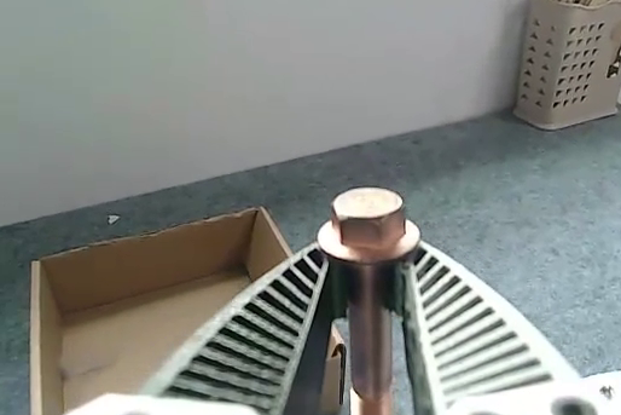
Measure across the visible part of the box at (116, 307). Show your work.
True size ≈ 16.6 cm
Edges: (30, 359), (270, 216)
Apparent size = √((270 − 30)² + (359 − 216)²) = 279 px
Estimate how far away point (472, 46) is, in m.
0.66
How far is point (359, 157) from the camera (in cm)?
59.8
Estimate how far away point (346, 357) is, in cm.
31.3
